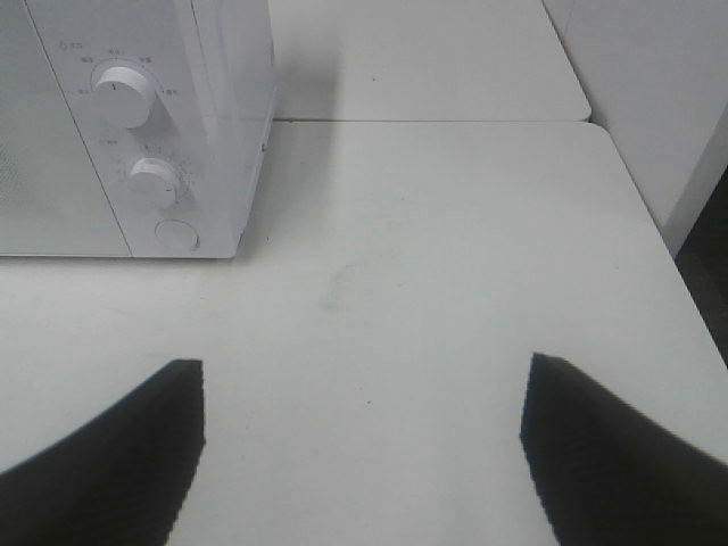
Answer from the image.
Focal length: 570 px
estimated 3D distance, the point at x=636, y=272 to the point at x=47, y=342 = 0.511 m
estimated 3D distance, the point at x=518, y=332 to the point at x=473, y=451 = 0.113 m
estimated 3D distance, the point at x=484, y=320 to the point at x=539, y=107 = 0.345 m
